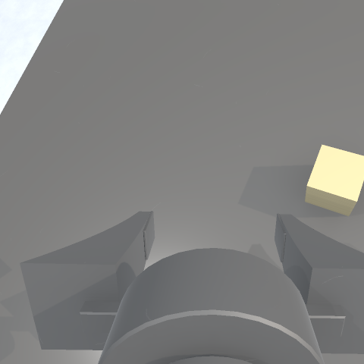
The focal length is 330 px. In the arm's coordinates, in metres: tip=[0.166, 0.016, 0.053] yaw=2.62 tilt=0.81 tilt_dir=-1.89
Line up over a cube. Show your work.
Cube: at (336, 180)
Spot straight below the gripper: (240, 258)
Error right in the image: about 0.073 m
Error up in the image: about 0.046 m
Image right, in the arm's axes = (cos(yaw), sin(yaw)) = (cos(2.62), sin(2.62)) = (-0.867, 0.498)
Image up, in the arm's axes = (-sin(yaw), cos(yaw)) = (-0.498, -0.867)
Move = error right * image right + error up * image up = 0.073 * (-0.867, 0.498) + 0.046 * (-0.498, -0.867) = (-0.086, -0.004) m
Target = tip + move = (0.166, 0.016) + (-0.086, -0.004) = (0.080, 0.012) m
Distance to move = sqrt((-0.086)^2 + (-0.004)^2) = 0.086 m
Already lined up (within 0.02 m)? 0.086 >= 0.02, so no
